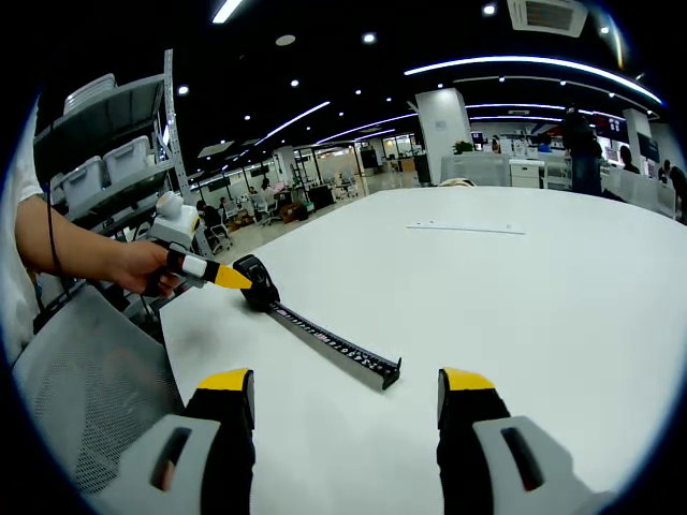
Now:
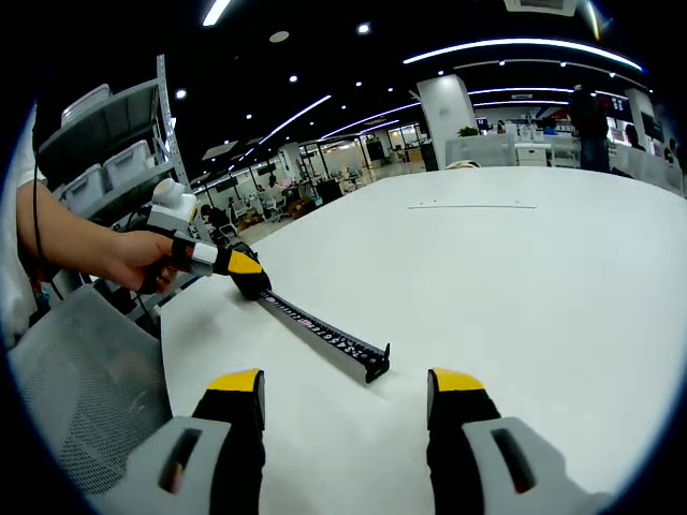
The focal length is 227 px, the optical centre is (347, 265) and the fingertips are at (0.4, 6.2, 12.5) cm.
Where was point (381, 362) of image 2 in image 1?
[394, 372]
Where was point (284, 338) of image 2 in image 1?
[297, 349]
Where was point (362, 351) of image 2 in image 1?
[377, 363]
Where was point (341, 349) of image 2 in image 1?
[358, 361]
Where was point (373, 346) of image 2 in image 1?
[386, 359]
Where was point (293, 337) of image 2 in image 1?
[307, 348]
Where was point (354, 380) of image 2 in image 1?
[371, 388]
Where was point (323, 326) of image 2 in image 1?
[339, 341]
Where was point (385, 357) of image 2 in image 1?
[397, 369]
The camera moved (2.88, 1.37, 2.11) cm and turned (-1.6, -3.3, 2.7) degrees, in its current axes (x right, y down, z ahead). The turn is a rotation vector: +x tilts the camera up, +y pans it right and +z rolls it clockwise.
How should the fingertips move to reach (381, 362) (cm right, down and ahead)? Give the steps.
In image 1: (394, 372)
Lens distortion: too large to triangulate
Depth ≈ 15.2 cm
Right of the camera ≈ 2.5 cm
Down from the camera ≈ 7.0 cm
Offset = (right, down, depth) − fingertips = (2.5, 7.0, 15.2) − (0.4, 6.2, 12.5) = (2.1, 0.8, 2.7) cm
Between the fingers? no
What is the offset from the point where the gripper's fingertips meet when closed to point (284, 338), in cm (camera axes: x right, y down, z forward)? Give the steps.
In image 1: (297, 349)
Lens distortion: small
With the camera's turn undone = (297, 349) rotated by (1.6, 3.3, -2.7) degrees = (315, 343)
Shift in x = 315 − 284 = 31 px
Pixels from centre = 315 − 347 = -32 px
Depth = (focal length × move right − pixels from centre × move ahead) / shift = (227 × 2.88 − (-32) × 2.11) / 31 = (653.76 − (-67.52)) / 31 = 721.28 / 31 = 23.3 cm
Right of the camera ≈ -6.8 cm
Down from the camera ≈ 8.0 cm
Offset = (right, down, depth) − fingertips = (-6.8, 8.0, 23.3) − (0.4, 6.2, 12.5) = (-7.2, 1.8, 10.8) cm
Between the fingers? no
